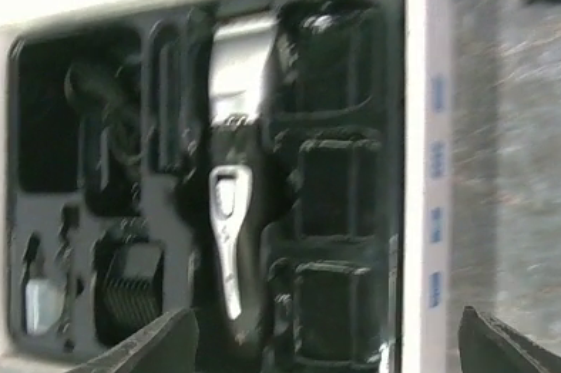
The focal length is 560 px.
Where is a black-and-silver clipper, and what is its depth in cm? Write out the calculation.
Pixel: (244, 64)
Endpoints: (243, 19), (243, 358)
Span in the image = 358 − 19 = 339 px
True span ≈ 17.5 cm
Depth = focal length × true span / span in the image = 560 × 17.5 / 339 = 28.9 cm
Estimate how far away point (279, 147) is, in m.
0.266
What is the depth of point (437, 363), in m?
0.262
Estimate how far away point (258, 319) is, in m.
0.284
